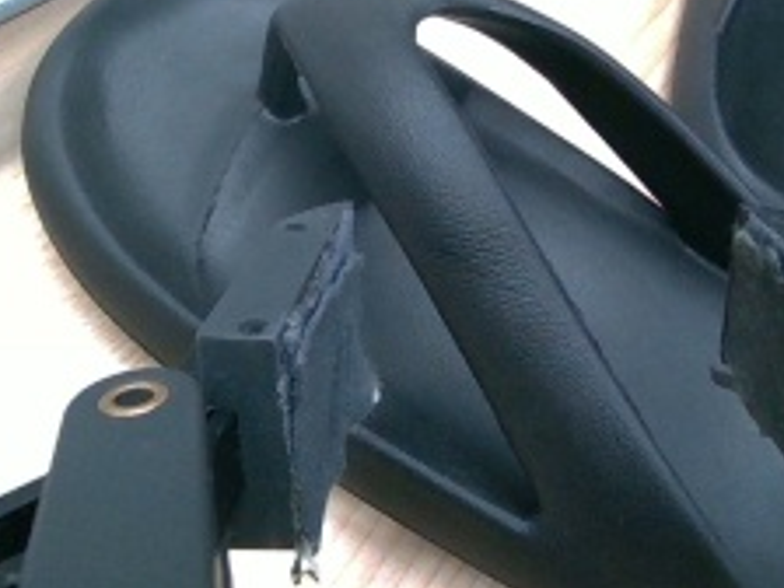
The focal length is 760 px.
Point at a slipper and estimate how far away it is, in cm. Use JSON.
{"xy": [243, 103], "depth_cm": 19.9}
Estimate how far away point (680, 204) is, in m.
0.196
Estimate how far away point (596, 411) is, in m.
0.143
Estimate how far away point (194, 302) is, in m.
0.164
